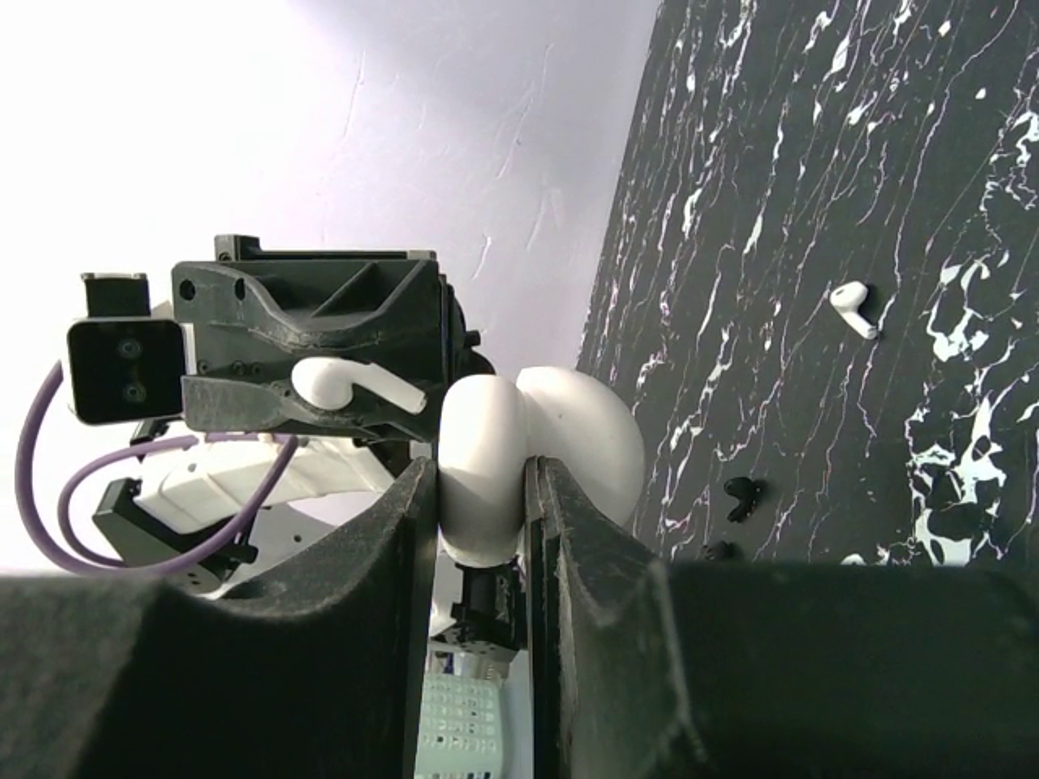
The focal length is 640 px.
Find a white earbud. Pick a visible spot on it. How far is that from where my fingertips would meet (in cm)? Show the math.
Where the fingertips would meet: at (485, 467), depth ≈ 14.9 cm
White earbud: at (322, 380), depth ≈ 15.3 cm
Forward = object depth - fingertip depth = 15.3 - 14.9 = 0.4 cm
Right of the fingertips ≈ -4.0 cm
Down from the fingertips ≈ -2.0 cm
Straight-line distance = √(forward² + right² + down²) = √(0.4² + (-4.0)² + (-2.0)²) = 4.5 cm
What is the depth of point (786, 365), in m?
0.36
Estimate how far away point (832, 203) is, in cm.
34.5
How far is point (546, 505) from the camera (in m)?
0.11
